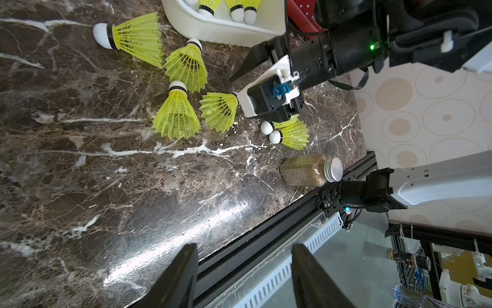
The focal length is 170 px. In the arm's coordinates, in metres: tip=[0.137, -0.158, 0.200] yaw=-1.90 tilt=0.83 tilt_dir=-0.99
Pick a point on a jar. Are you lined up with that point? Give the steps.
Jar: pixel (310, 170)
Going straight down, the gripper lands at: (171, 207)
Error right in the picture ≈ 0.231 m
Error up in the picture ≈ 0.055 m
Picture right, in the arm's axes = (cos(yaw), sin(yaw)) = (cos(-1.90), sin(-1.90)) = (-0.323, -0.946)
Picture up, in the arm's axes = (-sin(yaw), cos(yaw)) = (0.946, -0.323)
Move = error right * picture right + error up * picture up = 0.231 * (-0.323, -0.946) + 0.055 * (0.946, -0.323) = (-0.023, -0.236) m
Goal = tip + move = (0.137, -0.158) + (-0.023, -0.236) = (0.114, -0.394) m
Length of the move = sqrt((-0.023)^2 + (-0.236)^2) = 0.237 m
Lined up (within 0.02 m)? 0.237 >= 0.02, so no
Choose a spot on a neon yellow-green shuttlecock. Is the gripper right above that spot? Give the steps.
Neon yellow-green shuttlecock: pixel (293, 136)
Going straight down, the gripper lands at: (171, 207)
Error right in the picture ≈ 0.231 m
Error up in the picture ≈ 0.124 m
Picture right, in the arm's axes = (cos(yaw), sin(yaw)) = (cos(-1.90), sin(-1.90)) = (-0.323, -0.946)
Picture up, in the arm's axes = (-sin(yaw), cos(yaw)) = (0.946, -0.323)
Move = error right * picture right + error up * picture up = 0.231 * (-0.323, -0.946) + 0.124 * (0.946, -0.323) = (0.043, -0.259) m
Goal = tip + move = (0.137, -0.158) + (0.043, -0.259) = (0.180, -0.417) m
Length of the move = sqrt(0.043^2 + (-0.259)^2) = 0.263 m
Lined up (within 0.02 m)? 0.263 >= 0.02, so no
